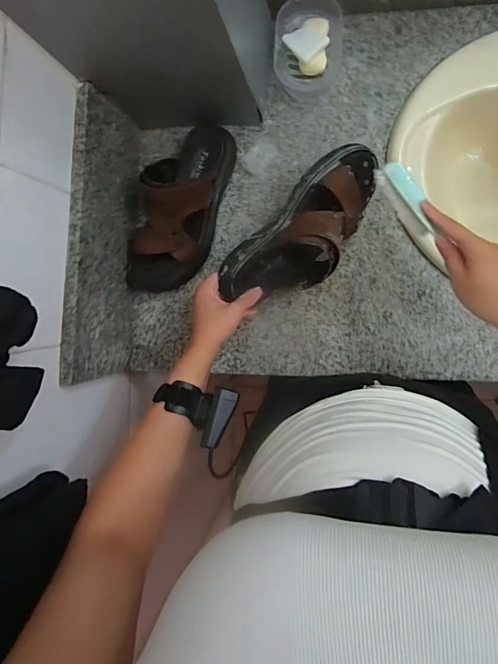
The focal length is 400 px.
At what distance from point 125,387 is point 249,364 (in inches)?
8.15

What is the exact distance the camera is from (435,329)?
1.925 feet

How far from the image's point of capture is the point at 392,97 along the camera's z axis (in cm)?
57.2

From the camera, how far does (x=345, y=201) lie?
0.518 metres

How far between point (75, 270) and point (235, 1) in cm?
40.9

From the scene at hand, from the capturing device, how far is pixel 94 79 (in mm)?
529

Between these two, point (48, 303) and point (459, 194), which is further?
point (459, 194)

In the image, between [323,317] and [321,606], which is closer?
[321,606]

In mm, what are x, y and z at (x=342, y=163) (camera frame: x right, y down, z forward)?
(130, -233, 512)

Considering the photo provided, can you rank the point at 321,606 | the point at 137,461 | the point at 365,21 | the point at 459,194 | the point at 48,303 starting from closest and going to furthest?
the point at 321,606
the point at 137,461
the point at 48,303
the point at 365,21
the point at 459,194

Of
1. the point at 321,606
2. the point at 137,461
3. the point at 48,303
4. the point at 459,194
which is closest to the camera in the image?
the point at 321,606

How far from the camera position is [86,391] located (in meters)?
0.577

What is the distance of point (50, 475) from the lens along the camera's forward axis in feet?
1.536

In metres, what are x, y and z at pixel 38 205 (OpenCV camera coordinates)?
(-0.250, -0.156, 0.482)

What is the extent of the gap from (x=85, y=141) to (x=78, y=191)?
0.072 m

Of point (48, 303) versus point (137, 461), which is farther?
point (48, 303)

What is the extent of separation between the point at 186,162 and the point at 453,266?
43.1 cm

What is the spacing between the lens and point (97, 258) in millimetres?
574

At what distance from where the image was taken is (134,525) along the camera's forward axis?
41.4 cm

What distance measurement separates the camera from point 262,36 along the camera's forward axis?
0.569 metres

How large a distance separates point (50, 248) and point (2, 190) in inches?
3.70

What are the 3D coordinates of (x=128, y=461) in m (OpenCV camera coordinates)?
(-0.122, 0.128, 0.453)

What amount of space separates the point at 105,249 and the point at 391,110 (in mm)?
491
